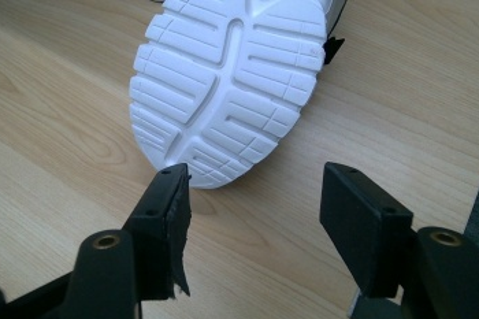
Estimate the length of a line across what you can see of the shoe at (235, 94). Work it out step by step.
True size: about 10.1 cm
Edges: (130, 94), (311, 94)
Size in pixels = 311 - 130 = 181 px
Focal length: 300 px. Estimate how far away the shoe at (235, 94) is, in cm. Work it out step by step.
Depth = focal length * true size / size in pixels = 300 * 10.1 / 181 = 16.7 cm
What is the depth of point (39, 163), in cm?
22.1
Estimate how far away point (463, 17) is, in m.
0.241
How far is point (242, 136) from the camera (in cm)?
15.8
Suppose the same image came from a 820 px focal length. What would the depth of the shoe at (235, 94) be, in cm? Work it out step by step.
Depth = focal length * true size / size in pixels = 820 * 10.1 / 181 = 45.8 cm
